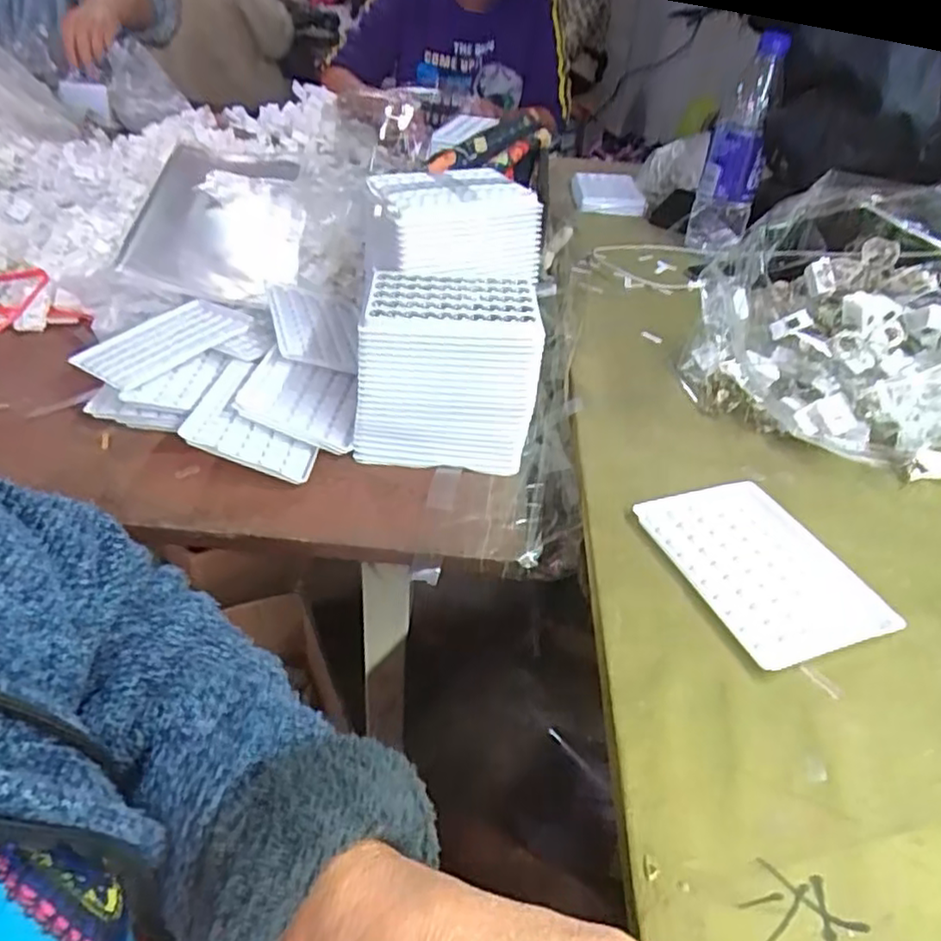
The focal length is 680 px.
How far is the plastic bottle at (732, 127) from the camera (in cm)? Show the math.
Endpoints: (769, 30), (710, 252)
Real size ~ 25.4 cm
Size in pixels = sqrt((769 - 710)**2 + (252 - 30)**2) = 230 px
Depth = focal length * real size / size in pixels = 680 * 25.4 / 230 = 75.1 cm
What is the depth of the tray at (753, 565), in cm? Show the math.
Endpoints: (633, 507), (905, 627)
Real size ~ 17.2 cm
Size in pixels = sqrt((905 - 633)**2 + (627 - 507)**2) = 297 px
Depth = focal length * real size / size in pixels = 680 * 17.2 / 297 = 39.4 cm
